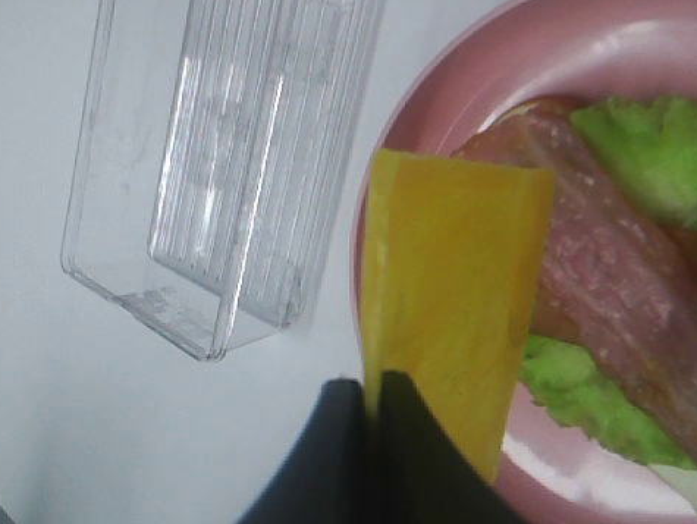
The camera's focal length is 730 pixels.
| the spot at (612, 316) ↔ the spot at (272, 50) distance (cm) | 22.4 |
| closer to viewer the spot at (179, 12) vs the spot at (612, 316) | spot at (612, 316) |
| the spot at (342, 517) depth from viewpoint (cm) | 8.0 |
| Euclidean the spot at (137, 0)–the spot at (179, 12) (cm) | 2.3 |
